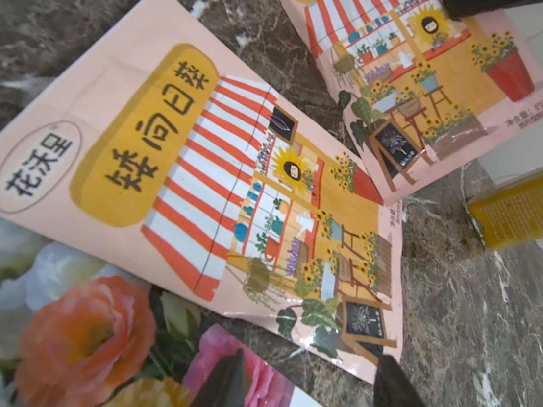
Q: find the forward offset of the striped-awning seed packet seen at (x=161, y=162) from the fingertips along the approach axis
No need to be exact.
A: 5 centimeters
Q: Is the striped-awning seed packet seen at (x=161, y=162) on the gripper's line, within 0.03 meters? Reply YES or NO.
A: NO
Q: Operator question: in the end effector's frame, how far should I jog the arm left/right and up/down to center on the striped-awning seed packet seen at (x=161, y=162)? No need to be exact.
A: 5 centimeters to the left, 4 centimeters up
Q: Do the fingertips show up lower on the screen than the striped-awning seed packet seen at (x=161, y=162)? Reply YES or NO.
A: YES
